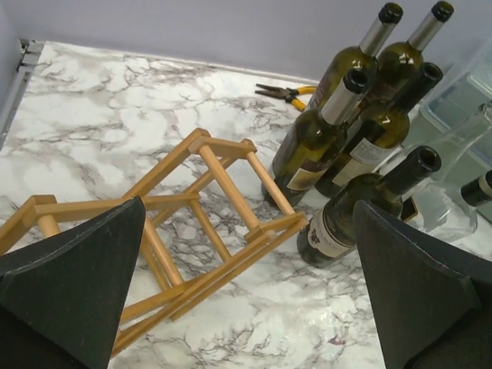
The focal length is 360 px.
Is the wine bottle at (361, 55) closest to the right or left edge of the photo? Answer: Right
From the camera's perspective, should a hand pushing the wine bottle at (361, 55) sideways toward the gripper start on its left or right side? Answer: Right
